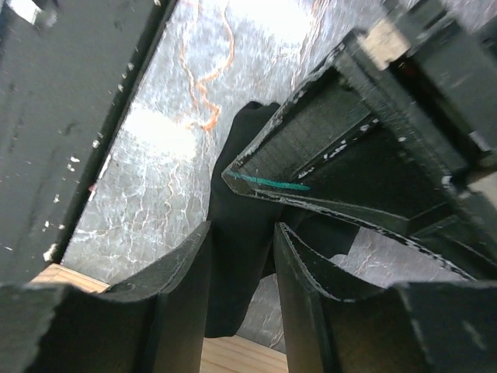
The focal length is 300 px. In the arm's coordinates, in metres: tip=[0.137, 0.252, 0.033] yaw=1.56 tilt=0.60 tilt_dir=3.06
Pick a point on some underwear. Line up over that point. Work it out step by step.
Underwear: at (242, 241)
Spot straight below the gripper: (243, 228)
Gap right in the picture ≈ 0.000 m
Gap up in the picture ≈ -0.007 m
Picture right, in the arm's axes = (cos(yaw), sin(yaw)) = (cos(1.56), sin(1.56)) = (0.011, 1.000)
Picture up, in the arm's axes = (-sin(yaw), cos(yaw)) = (-1.000, 0.011)
Move = gap right × picture right + gap up × picture up = 0.000 × (0.011, 1.000) + (-0.007) × (-1.000, 0.011) = (0.007, 0.000) m
Target = tip + move = (0.137, 0.252) + (0.007, 0.000) = (0.144, 0.252) m
Length of the move = √(0.007² + 0.000²) = 0.007 m
Lined up before the move (within 0.02 m)? 0.007 < 0.02, so yes
